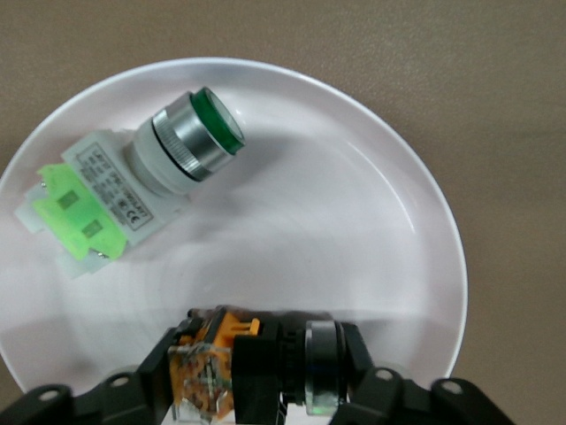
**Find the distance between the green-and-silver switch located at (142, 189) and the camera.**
11.0 centimetres

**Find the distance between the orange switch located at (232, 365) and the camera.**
12.4 centimetres

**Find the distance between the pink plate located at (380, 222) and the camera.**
13.5 centimetres

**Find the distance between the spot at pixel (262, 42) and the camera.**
12.5 centimetres

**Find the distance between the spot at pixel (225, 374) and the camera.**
12.6 centimetres

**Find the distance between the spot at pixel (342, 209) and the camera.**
13.6 centimetres

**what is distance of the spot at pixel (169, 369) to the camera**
13.0 centimetres

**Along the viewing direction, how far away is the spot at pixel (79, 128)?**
11.8 centimetres

